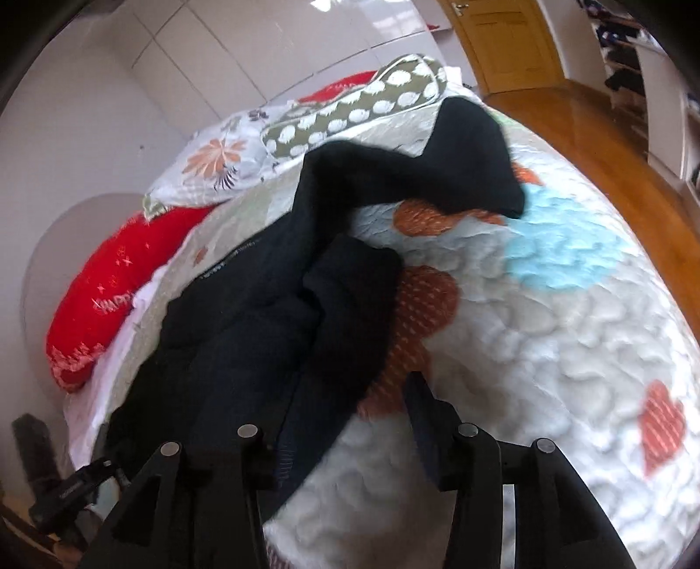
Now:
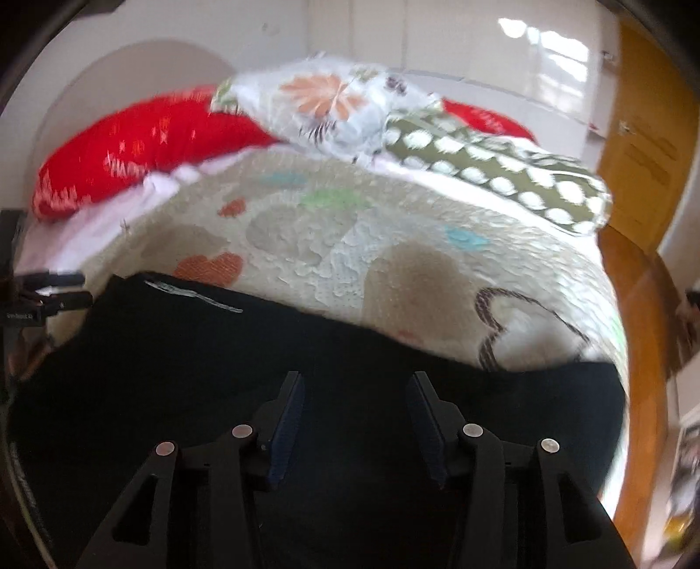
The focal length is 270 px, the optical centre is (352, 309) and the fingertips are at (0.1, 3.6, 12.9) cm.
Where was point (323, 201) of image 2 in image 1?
[250, 207]
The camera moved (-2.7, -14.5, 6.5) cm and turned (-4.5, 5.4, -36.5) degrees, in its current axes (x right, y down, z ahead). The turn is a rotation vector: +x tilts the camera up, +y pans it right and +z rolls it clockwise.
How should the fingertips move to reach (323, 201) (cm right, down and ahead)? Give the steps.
In image 1: (250, 207)
Lens distortion: too large to triangulate
Depth by eye ≈ 31.4 cm
Right of the camera ≈ -3.5 cm
Down from the camera ≈ -13.4 cm
From the fingertips = (right, down, depth) - fingertips = (-3.5, -13.4, 31.4) - (0.1, 3.6, 12.9) = (-3.6, -17.0, 18.5) cm
If I closed now, would that point be between the fingertips? no
